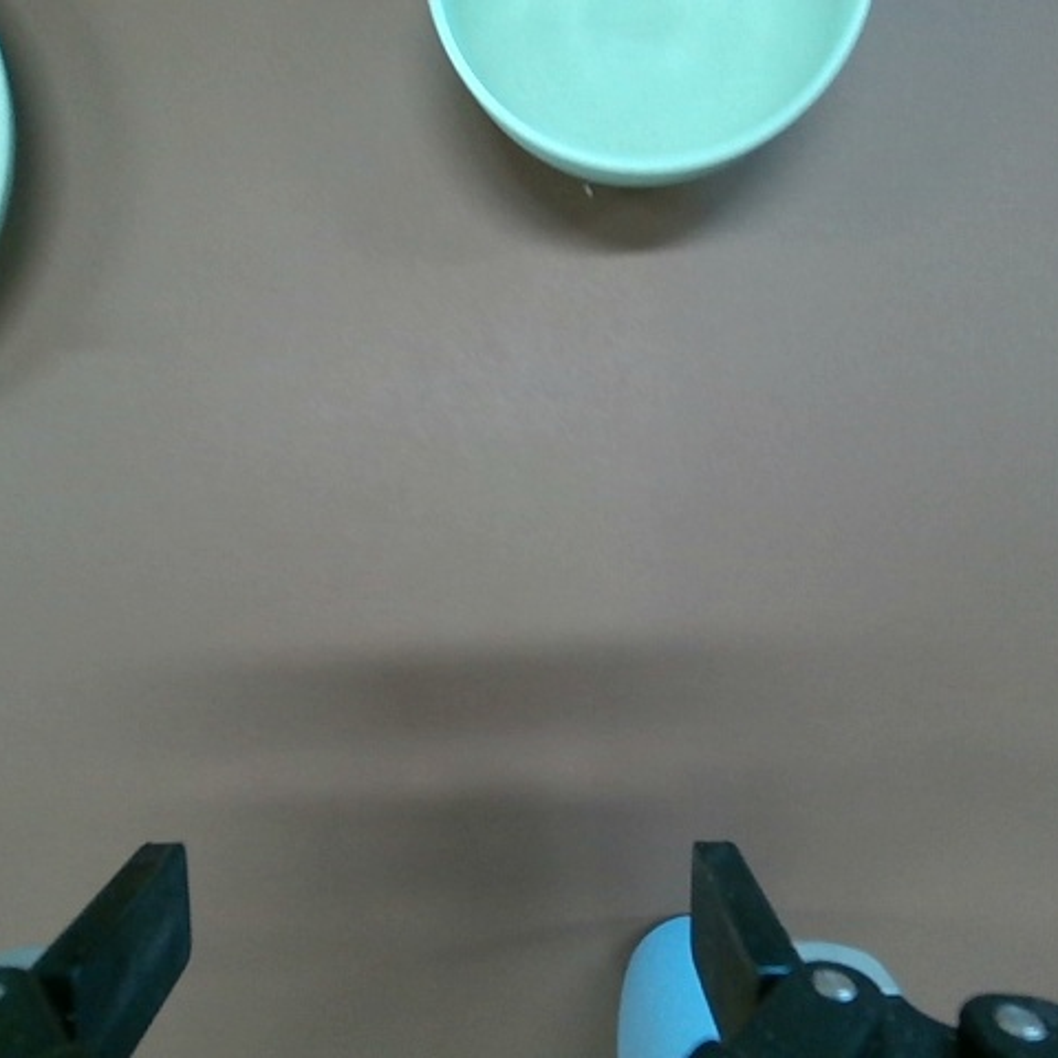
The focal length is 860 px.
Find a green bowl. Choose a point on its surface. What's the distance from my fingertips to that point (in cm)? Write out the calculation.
Where the fingertips would meet: pixel (442, 861), depth ~ 16.4 cm
Green bowl: pixel (633, 93), depth ~ 29.7 cm
Forward = object depth - fingertip depth = 29.7 - 16.4 = 13.3 cm
Right of the fingertips ~ 5.8 cm
Down from the fingertips ~ -21.8 cm
Total distance = sqrt(forward**2 + right**2 + down**2) = sqrt(13.3**2 + 5.8**2 + (-21.8)**2) = 26.2 cm
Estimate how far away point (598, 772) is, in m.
0.316
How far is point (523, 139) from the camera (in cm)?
25.7
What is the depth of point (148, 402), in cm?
31.3
